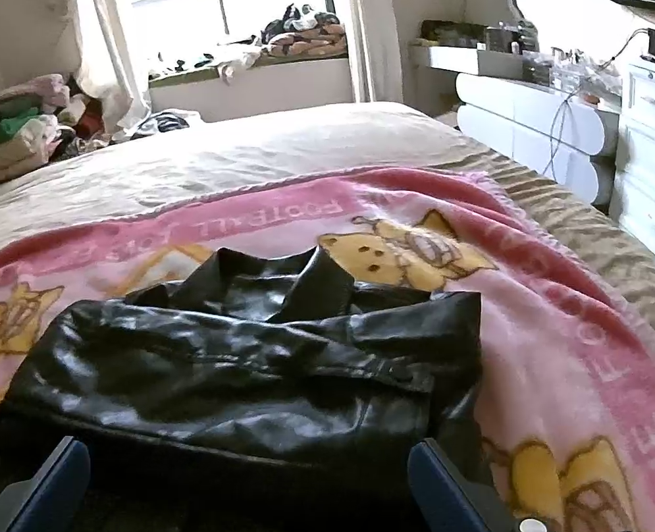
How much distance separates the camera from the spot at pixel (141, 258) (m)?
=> 0.55
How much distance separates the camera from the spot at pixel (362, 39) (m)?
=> 2.36
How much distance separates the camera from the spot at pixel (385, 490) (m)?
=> 0.21
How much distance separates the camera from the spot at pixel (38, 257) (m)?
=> 0.61
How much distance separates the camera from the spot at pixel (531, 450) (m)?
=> 0.24
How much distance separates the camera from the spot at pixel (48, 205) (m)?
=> 0.96
